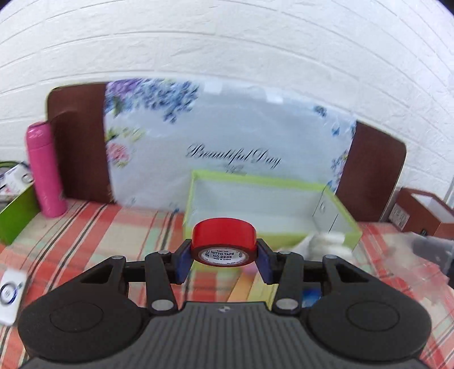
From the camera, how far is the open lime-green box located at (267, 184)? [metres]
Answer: 0.394
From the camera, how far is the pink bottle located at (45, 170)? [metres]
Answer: 0.291
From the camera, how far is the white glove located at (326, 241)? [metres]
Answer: 0.232
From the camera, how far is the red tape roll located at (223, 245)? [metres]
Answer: 0.122
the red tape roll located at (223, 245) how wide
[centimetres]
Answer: 4.2
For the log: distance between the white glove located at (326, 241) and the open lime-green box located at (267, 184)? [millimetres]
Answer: 184
